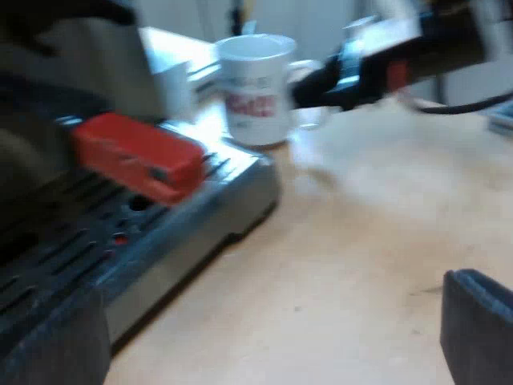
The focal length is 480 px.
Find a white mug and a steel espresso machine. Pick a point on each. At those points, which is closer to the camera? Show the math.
White mug: pixel (257, 67), depth ≈ 48.4 cm
Steel espresso machine: pixel (120, 204), depth ≈ 36.7 cm
Comparison: 36.7 < 48.4
Closer: steel espresso machine
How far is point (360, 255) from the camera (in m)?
0.41
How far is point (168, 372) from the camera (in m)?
0.32
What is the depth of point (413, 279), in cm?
38.5
